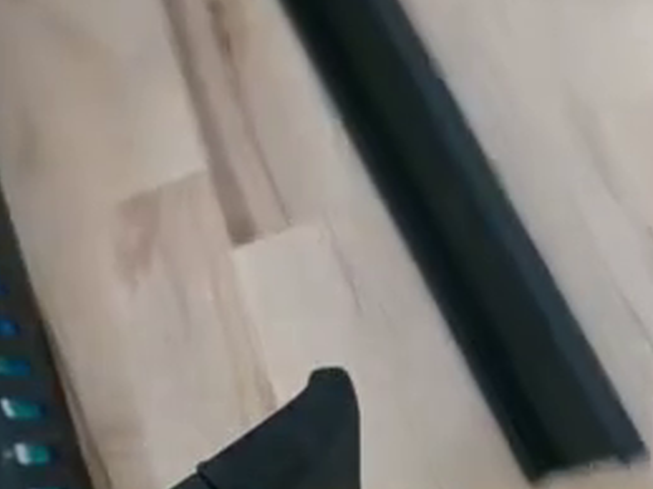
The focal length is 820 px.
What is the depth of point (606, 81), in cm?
27.6
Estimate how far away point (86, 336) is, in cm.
27.8
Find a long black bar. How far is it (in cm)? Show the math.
Pixel: (538, 371)
Edges: (360, 152), (454, 103)
Apparent span = √((454 - 360)² + (152 - 103)²) = 106 px
Real span ≈ 3.6 cm
Distance from the camera = focal length · real span / apparent span = 820 · 3.6 / 106 = 27.8 cm
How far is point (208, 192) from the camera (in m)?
0.284
